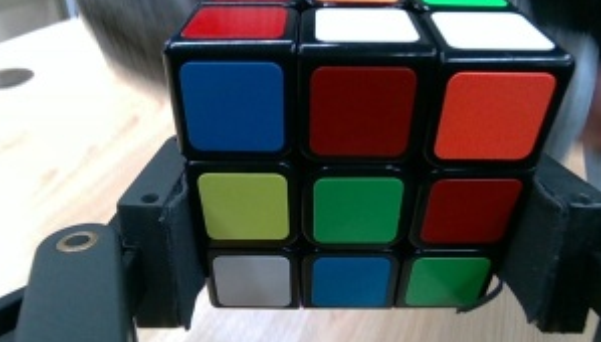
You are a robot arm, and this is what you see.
Question: Range to the surface at (396, 286)?
Answer: About 3.9 inches.

Question: 2 inches: is the scrambled puzzle cube located at (360, 137) farther than that from the camera? Reply YES or NO.
Answer: YES.

Question: Need depth of the surface at (390, 35) from the camera.
Answer: About 2.8 inches.

